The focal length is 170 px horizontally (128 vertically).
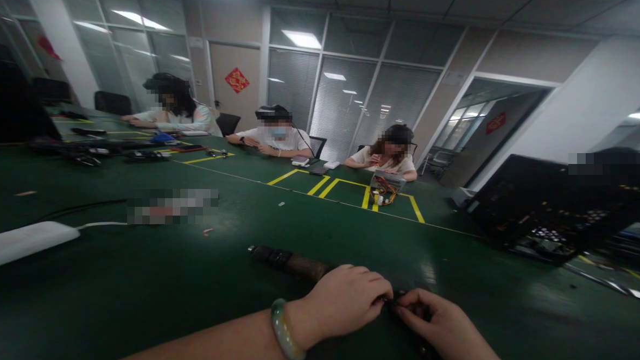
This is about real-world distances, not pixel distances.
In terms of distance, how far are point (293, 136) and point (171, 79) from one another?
1.05 m

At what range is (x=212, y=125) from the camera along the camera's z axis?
167.7cm

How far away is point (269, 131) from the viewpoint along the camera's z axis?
1.25 m

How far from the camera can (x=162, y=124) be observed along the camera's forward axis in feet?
4.57

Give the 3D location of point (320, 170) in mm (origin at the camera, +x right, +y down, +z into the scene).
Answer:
(10, -76, 972)

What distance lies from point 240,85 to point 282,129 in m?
2.61

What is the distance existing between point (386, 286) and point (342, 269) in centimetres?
7.7

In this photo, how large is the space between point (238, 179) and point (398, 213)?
0.65 m

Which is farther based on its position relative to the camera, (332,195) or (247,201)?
(332,195)

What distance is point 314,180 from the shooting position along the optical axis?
31.86 inches

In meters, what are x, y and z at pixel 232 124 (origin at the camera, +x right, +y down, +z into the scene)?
(-0.924, -0.791, 1.933)

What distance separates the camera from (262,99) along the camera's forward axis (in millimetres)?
3056

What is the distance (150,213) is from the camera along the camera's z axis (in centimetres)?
44.4

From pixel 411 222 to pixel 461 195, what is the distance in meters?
0.45

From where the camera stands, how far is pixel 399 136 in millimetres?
1043

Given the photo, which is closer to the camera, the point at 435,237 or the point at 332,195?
the point at 435,237

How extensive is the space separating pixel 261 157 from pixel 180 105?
4.003 feet

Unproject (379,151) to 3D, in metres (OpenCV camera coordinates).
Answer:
(0.432, -0.270, 1.165)

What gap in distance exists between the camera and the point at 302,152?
112.2 cm

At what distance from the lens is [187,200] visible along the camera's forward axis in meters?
0.51
